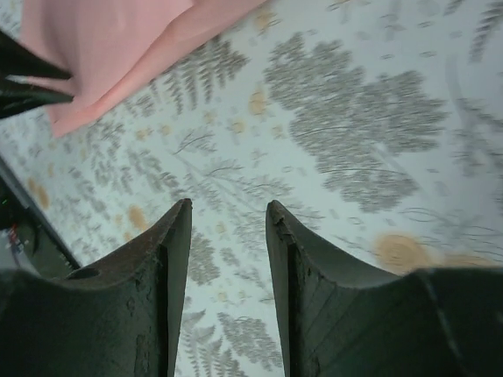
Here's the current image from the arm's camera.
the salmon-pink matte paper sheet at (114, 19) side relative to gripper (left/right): left
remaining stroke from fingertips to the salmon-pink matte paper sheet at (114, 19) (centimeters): 24.3
